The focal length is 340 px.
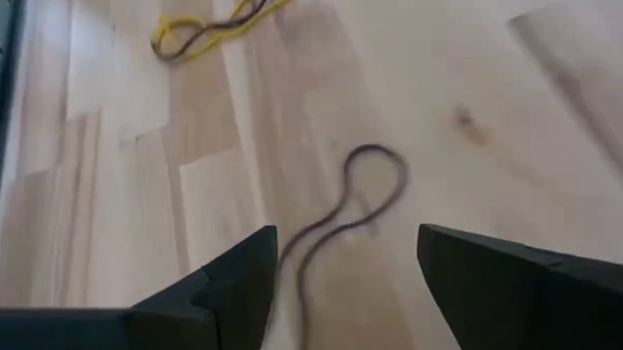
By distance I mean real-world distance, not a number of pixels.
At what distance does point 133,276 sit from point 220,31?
0.595 feet

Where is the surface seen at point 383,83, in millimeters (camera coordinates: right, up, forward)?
(44, 56, 206)

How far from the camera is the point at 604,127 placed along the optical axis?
16.7 cm

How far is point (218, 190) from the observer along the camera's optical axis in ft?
0.667

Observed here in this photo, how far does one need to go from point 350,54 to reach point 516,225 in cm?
14.0

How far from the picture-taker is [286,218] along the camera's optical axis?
0.612 feet

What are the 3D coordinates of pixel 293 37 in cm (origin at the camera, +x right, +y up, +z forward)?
(-1.3, 9.6, 23.7)

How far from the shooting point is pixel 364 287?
0.537 feet

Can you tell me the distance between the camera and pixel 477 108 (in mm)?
186

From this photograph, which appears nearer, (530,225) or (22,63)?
(530,225)

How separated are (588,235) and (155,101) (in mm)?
269

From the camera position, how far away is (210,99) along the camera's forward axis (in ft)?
0.762

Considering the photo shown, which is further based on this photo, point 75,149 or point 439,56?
point 75,149

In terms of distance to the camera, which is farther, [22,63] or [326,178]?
[22,63]

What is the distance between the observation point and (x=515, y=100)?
0.183 metres

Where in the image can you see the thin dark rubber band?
[345,215]

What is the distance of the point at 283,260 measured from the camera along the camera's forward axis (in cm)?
17.8

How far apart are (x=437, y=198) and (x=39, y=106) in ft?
1.006
